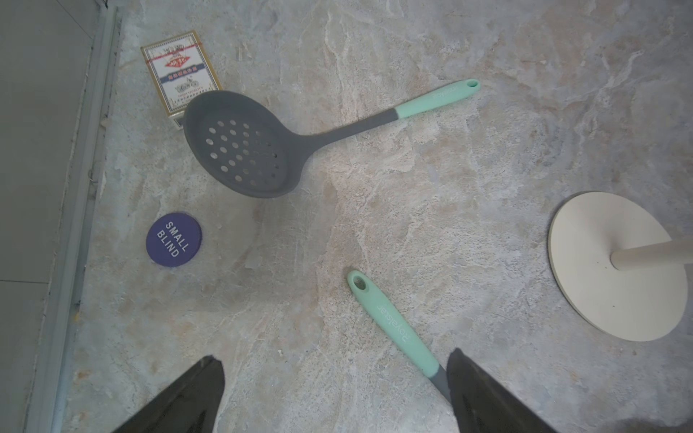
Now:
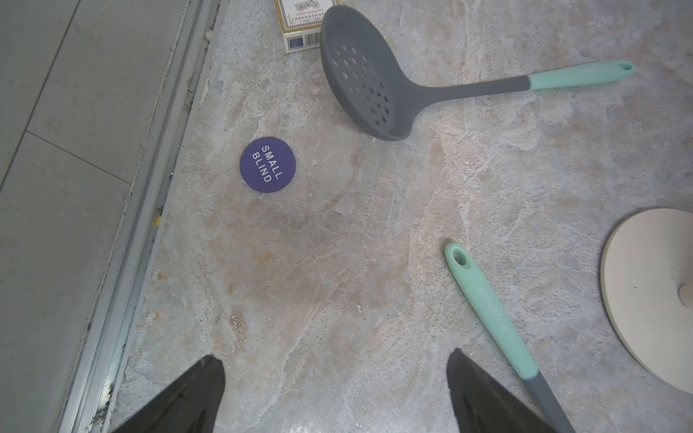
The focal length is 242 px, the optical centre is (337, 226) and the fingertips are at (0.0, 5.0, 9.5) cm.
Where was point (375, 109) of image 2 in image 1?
[262, 169]
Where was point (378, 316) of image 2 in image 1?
[299, 355]
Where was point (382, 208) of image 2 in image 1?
[288, 253]
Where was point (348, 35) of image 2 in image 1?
[222, 112]
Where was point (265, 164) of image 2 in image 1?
[170, 240]
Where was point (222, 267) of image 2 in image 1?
[143, 349]
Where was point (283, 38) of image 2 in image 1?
[170, 119]
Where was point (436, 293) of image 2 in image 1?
[347, 319]
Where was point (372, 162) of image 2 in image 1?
[273, 214]
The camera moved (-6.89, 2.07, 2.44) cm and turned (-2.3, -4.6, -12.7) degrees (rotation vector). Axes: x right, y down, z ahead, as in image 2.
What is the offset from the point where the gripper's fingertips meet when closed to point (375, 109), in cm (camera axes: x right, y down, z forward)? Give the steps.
In image 1: (262, 169)
Lens distortion: small
Corrected for the turn = (262, 169) rotated by (2.3, 4.6, 12.7) degrees = (297, 147)
Disparity in x = 297 - 375 = -78 px
Pixels from centre = 297 - 337 = -40 px
Depth = (focal length * move right - pixels from centre * move ahead) / disparity = (242 * (-6.89) - (-40) * 2.44) / (-78) = (-1667.38 - (-97.6)) / (-78) = -1569.78 / (-78) = 20.1 cm
Right of the camera: about 3.2 cm
Down from the camera: about -9.1 cm
From the fingertips = (right, down, depth) - fingertips = (3.2, -9.1, 20.1) - (0.0, 5.0, 9.5) = (3.2, -14.1, 10.6) cm
If I closed now, would that point be between the fingertips? no
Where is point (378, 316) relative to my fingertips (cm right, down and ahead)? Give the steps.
In image 1: (299, 355)
Lens distortion: small
Corrected for the turn = (299, 355) rotated by (2.3, 4.6, 12.7) degrees = (294, 332)
Disparity in x = 294 - 378 = -84 px
Pixels from centre = 294 - 337 = -43 px
Depth = (focal length * move right - pixels from centre * move ahead) / disparity = (242 * (-6.89) - (-43) * 2.44) / (-84) = (-1667.38 - (-104.92)) / (-84) = -1562.46 / (-84) = 18.6 cm
Right of the camera: about 3.2 cm
Down from the camera: about 6.4 cm
From the fingertips = (right, down, depth) - fingertips = (3.2, 6.4, 18.6) - (0.0, 5.0, 9.5) = (3.2, 1.4, 9.1) cm
If I closed now, would that point be between the fingertips? no
